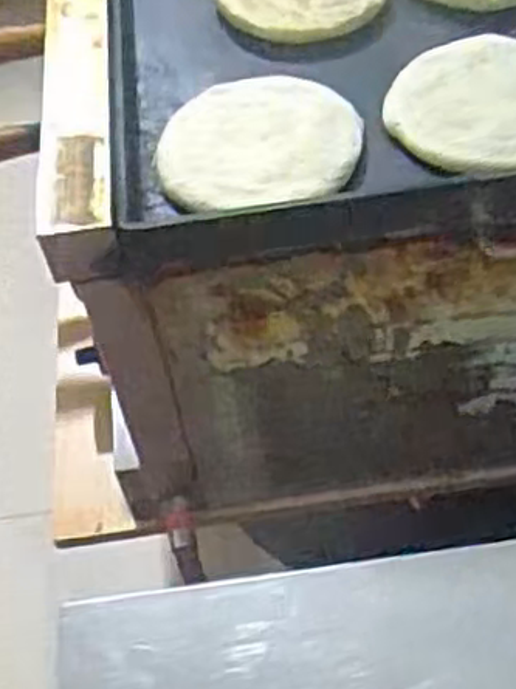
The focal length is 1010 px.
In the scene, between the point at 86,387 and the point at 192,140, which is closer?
the point at 192,140

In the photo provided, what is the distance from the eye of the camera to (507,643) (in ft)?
1.446

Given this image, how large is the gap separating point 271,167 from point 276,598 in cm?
26.8

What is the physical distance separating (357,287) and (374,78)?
15.8 centimetres

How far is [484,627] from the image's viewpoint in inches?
17.60

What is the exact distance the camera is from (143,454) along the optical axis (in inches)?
29.51

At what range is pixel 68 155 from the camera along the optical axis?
1.935 feet

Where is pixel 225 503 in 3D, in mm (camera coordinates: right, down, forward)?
(-26, 127, 801)

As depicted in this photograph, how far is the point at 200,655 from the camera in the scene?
45.8 centimetres

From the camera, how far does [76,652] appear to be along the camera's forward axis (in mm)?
468

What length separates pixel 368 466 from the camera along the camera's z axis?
0.776 metres

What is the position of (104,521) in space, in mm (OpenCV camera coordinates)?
(-127, 146, 834)

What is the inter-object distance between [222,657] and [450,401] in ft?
1.051

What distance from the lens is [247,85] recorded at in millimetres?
657

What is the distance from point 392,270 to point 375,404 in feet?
0.460

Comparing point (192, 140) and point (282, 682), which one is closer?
point (282, 682)

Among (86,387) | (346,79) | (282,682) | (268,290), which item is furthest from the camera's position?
(86,387)

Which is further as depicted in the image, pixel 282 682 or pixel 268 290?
pixel 268 290

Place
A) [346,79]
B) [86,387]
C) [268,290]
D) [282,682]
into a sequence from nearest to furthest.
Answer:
[282,682] < [268,290] < [346,79] < [86,387]

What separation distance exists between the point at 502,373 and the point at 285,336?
0.162 m

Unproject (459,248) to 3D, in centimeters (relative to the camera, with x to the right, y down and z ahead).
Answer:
(11.8, -5.6, 59.0)

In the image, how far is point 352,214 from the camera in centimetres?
56.3

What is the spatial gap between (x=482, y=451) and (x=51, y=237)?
0.389 meters
